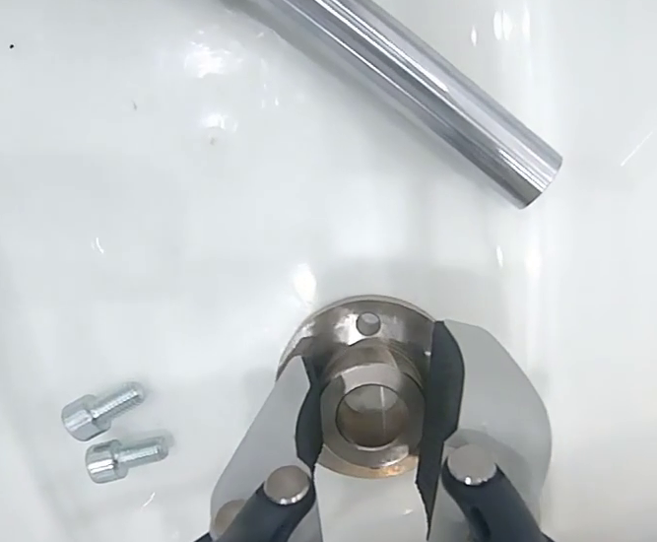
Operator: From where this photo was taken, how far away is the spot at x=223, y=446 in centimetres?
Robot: 15.2cm
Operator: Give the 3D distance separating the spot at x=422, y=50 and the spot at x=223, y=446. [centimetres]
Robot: 12.7cm
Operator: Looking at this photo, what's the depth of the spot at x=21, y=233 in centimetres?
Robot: 14.7cm
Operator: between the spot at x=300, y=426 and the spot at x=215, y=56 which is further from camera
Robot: the spot at x=215, y=56
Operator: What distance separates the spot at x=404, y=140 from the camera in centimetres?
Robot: 13.0cm
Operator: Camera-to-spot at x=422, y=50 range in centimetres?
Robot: 11.0cm
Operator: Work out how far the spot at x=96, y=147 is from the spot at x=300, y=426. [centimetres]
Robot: 9.6cm
